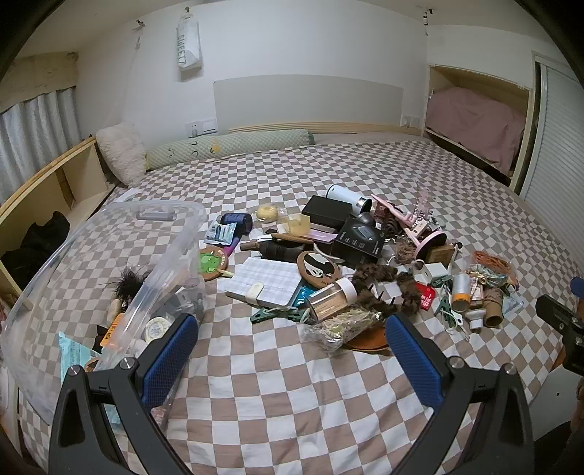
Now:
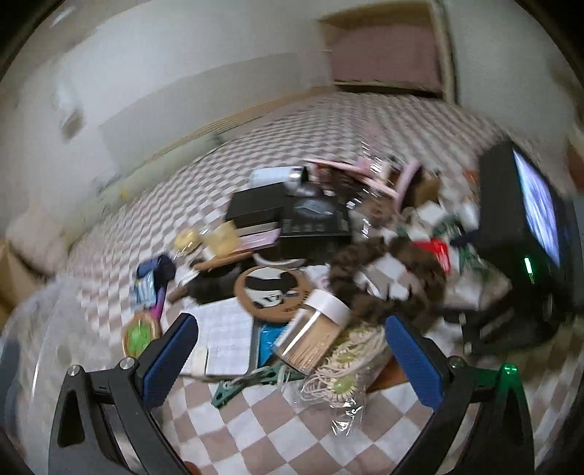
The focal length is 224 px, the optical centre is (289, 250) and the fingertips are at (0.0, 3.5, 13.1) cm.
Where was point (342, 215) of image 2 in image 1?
[378, 244]
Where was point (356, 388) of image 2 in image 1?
[342, 334]
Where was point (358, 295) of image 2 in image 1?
[364, 290]
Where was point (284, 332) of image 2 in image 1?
[316, 292]
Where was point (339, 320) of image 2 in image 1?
[349, 299]
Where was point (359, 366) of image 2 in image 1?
[349, 322]
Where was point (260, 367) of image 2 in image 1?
[293, 306]
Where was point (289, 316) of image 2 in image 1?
[323, 286]
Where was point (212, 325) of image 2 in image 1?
[272, 273]
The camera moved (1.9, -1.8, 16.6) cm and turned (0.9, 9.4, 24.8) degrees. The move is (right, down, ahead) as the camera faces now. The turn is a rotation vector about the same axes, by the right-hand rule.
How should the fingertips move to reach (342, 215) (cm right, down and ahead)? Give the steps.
In image 1: (378, 244)
Lens distortion: too large to triangulate
Depth ≈ 30.9 cm
Right of the camera ≈ 7.5 cm
Down from the camera ≈ -4.9 cm
Offset = (right, down, depth) − fingertips = (7.5, -4.9, 30.9) − (0.0, 3.5, 13.1) = (7.5, -8.4, 17.8) cm
Between the fingers? no
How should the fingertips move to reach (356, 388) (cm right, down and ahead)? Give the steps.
In image 1: (342, 334)
Lens distortion: too large to triangulate
Depth ≈ 15.3 cm
Right of the camera ≈ 5.5 cm
Down from the camera ≈ 11.4 cm
Offset = (right, down, depth) − fingertips = (5.5, 11.4, 15.3) − (0.0, 3.5, 13.1) = (5.5, 7.9, 2.2) cm
Between the fingers? no
